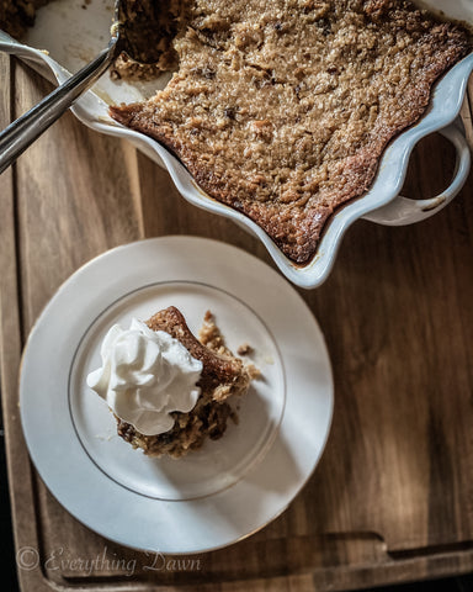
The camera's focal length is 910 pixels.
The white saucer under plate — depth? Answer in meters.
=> 0.492 m
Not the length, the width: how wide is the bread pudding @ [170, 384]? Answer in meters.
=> 0.074 m
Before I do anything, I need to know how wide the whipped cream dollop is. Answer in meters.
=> 0.055 m
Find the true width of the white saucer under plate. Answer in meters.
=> 0.169 m
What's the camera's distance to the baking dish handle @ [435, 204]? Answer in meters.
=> 0.432 m
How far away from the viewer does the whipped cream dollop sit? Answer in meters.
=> 0.450 m
